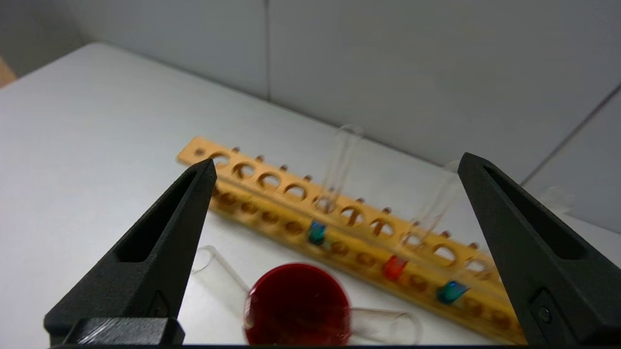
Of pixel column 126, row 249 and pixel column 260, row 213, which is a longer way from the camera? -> It's pixel column 260, row 213.
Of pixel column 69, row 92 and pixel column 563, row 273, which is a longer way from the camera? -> It's pixel column 69, row 92.
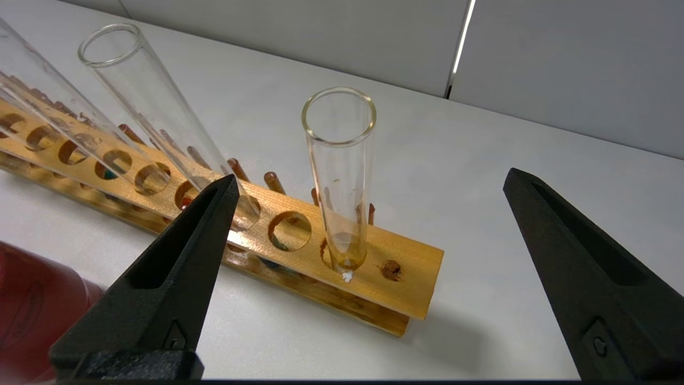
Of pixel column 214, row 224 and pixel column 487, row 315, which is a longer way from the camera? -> It's pixel column 487, row 315.
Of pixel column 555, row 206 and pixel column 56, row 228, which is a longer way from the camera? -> It's pixel column 56, row 228.
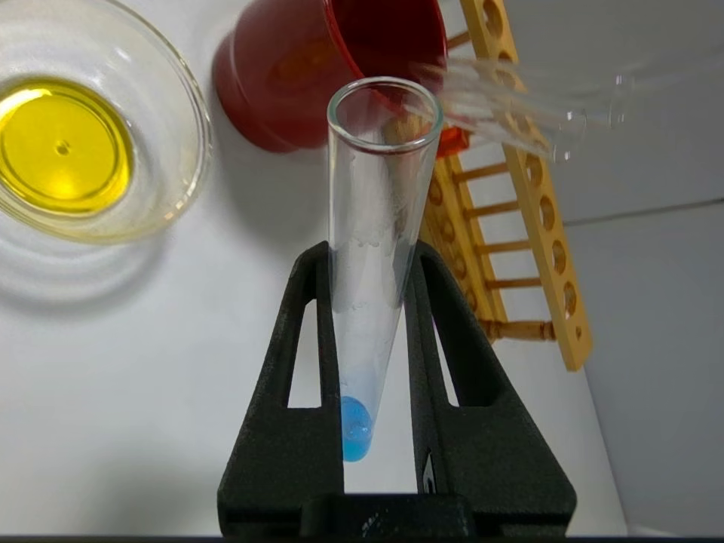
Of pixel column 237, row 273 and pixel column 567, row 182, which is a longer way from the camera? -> It's pixel column 567, row 182.
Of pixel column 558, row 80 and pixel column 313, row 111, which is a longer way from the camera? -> It's pixel column 558, row 80.
